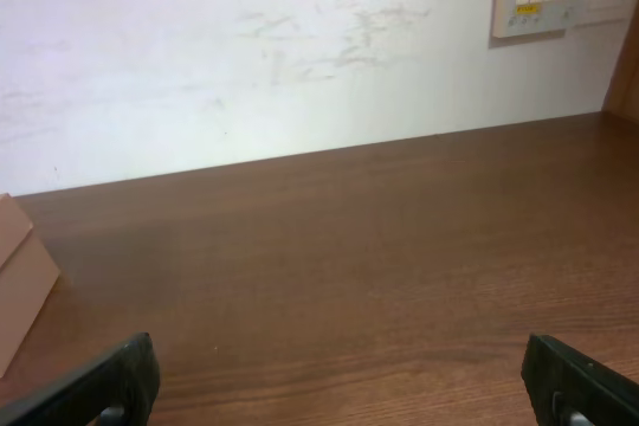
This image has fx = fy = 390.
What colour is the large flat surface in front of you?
The surface is brown.

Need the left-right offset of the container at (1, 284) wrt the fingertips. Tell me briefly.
Something like 295 millimetres left.

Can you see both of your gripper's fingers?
Yes, both are visible.

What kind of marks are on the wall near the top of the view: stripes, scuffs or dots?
Scuffs

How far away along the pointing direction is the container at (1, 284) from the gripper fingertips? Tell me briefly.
About 197 millimetres.

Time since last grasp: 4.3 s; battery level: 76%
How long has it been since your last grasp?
4.3 s

